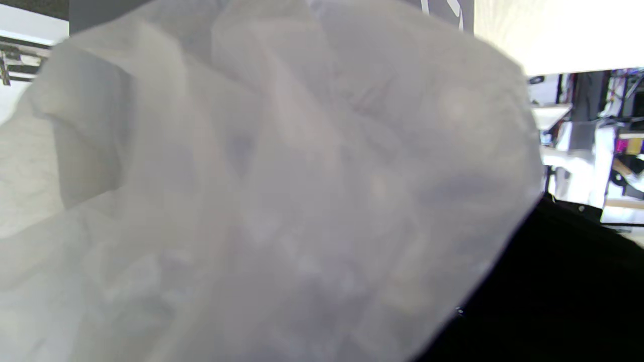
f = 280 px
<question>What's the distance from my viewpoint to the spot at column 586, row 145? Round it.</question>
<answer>About 181 cm.</answer>
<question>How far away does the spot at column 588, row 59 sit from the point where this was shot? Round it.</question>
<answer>About 54 cm.</answer>
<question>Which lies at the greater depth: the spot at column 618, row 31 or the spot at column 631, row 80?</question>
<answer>The spot at column 631, row 80.</answer>
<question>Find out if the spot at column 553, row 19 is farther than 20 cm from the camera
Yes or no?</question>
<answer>Yes.</answer>
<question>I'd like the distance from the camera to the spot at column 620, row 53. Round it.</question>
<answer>About 50 cm.</answer>
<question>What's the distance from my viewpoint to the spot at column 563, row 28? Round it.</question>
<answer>About 42 cm.</answer>
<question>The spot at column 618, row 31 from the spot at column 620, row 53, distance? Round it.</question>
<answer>About 13 cm.</answer>
